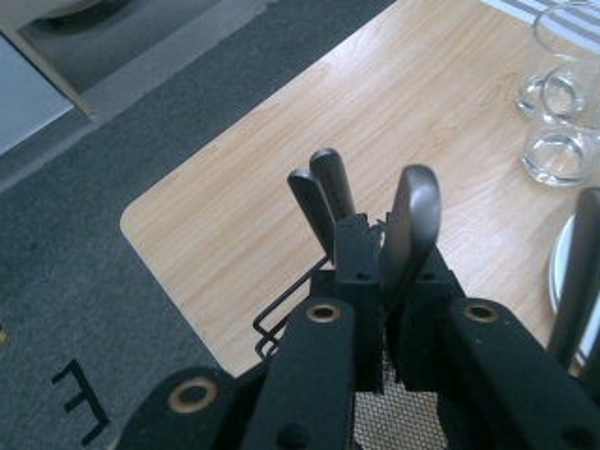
Operator: I need to know: is point (201, 139) nearer the camera than point (314, 265) is? (Y/N)
Robot: N
Operator: I need to know: is point (430, 310) nearer the camera than point (109, 209) is? (Y/N)
Robot: Y
Operator: I need to know: is point (203, 47) nearer the camera than point (137, 267) is? (Y/N)
Robot: N
Operator: Tell me the distance between point (314, 265) and point (201, 139). (in meters) Leave out the unit.
Robot: 1.02
Operator: What's the camera's distance to point (188, 152)? (in meters) Leave out the unit.
Robot: 1.27
